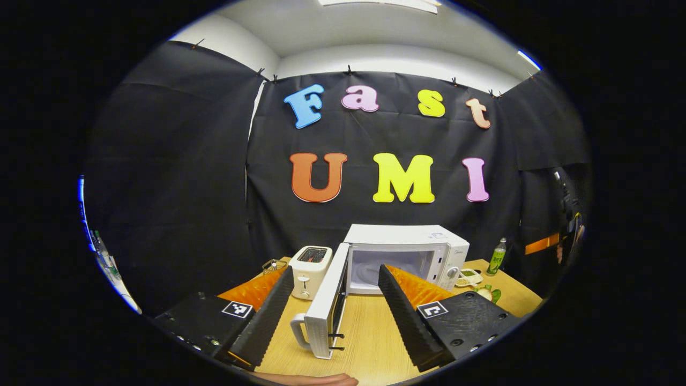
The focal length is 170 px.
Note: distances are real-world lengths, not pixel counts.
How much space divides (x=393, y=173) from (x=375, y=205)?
0.700ft

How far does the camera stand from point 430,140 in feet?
2.792

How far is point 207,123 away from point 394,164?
1060mm

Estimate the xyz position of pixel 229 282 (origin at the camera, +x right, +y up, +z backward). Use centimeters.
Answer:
(-66.7, -58.1, -72.5)

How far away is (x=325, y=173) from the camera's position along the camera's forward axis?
35.74 inches

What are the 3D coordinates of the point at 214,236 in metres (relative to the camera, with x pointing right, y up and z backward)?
(-0.676, -0.244, -0.702)

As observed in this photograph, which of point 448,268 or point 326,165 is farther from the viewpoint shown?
point 326,165

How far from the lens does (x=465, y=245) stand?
15.75 inches

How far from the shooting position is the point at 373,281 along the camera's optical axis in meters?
0.510

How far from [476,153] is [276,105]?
52.71 inches

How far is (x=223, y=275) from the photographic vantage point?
0.705 meters

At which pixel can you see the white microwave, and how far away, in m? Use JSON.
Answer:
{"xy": [407, 250], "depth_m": 0.447}

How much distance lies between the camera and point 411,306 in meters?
0.074

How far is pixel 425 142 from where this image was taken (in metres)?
0.856

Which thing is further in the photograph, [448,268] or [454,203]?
[454,203]

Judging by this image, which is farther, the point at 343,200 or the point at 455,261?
the point at 343,200

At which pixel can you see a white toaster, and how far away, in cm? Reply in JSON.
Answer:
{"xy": [308, 267], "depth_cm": 45.5}

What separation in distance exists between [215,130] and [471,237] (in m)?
1.630

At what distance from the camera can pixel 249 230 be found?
3.031 ft
